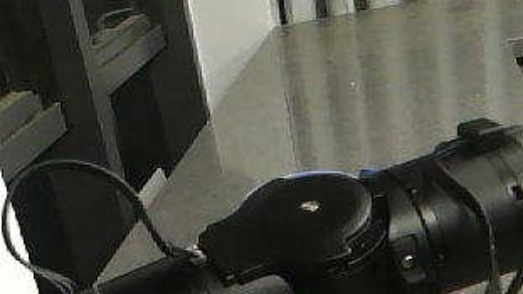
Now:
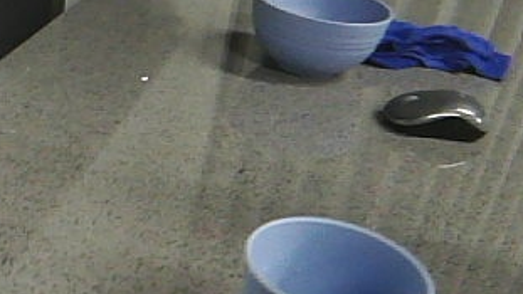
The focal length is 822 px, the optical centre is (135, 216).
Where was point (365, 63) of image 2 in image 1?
hidden
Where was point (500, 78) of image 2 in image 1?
hidden
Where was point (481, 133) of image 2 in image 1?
hidden
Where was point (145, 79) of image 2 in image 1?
out of view
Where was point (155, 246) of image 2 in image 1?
out of view
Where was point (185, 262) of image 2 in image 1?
out of view
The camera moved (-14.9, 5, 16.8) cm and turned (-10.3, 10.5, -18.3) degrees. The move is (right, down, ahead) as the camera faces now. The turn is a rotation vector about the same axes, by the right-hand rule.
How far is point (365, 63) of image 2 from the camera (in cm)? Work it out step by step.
In image 1: hidden, so can't triangulate
Estimated depth ~ 94.0 cm
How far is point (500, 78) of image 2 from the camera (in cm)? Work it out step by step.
In image 1: hidden, so can't triangulate
Estimated depth ~ 95.3 cm
